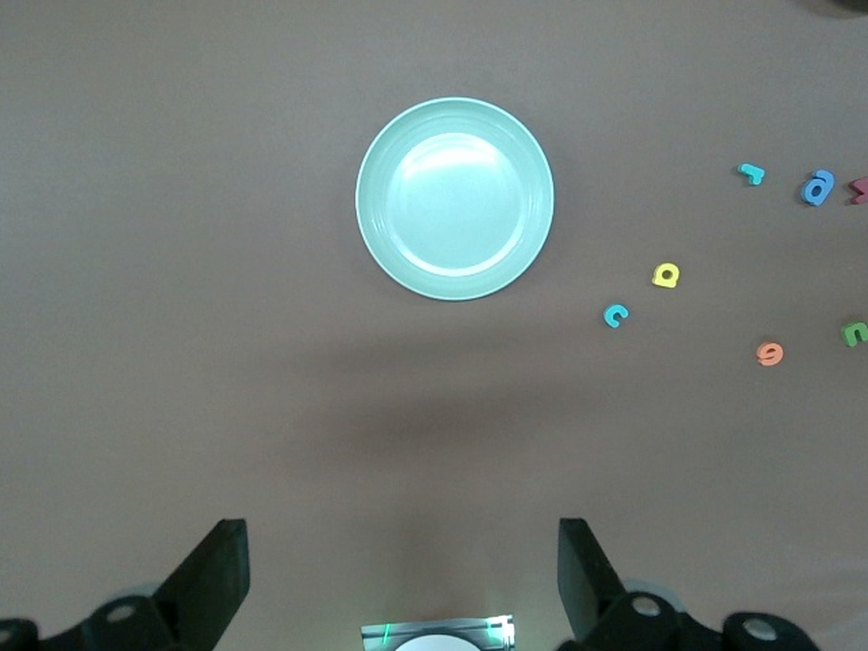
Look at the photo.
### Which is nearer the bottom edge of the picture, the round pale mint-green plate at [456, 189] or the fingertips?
the fingertips

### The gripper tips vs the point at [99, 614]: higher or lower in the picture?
higher

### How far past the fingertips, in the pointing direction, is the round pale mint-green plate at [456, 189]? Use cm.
39.0 cm

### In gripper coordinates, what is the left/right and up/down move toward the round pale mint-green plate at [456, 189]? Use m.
0.028 m to the right and 0.174 m up

